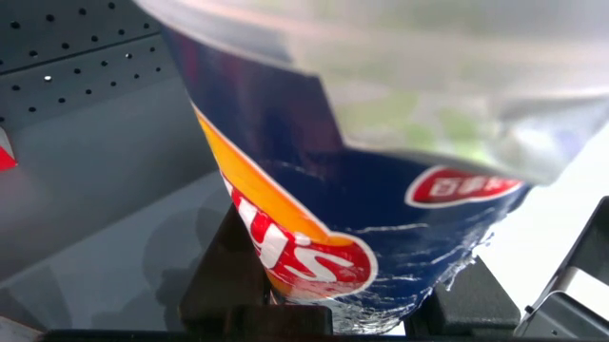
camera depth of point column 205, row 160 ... 260 mm
